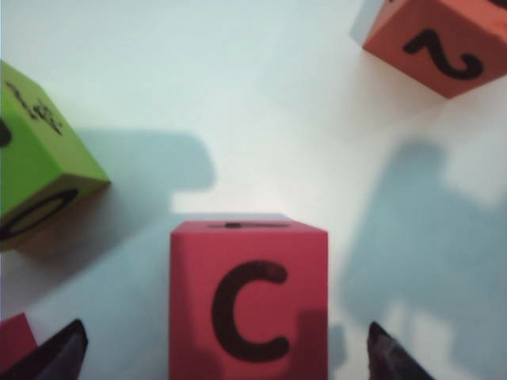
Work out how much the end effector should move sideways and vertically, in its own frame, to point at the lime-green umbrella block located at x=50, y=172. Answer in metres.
left by 0.053 m, up by 0.032 m
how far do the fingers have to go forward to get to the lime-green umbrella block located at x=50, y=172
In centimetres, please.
approx. 3.1 cm
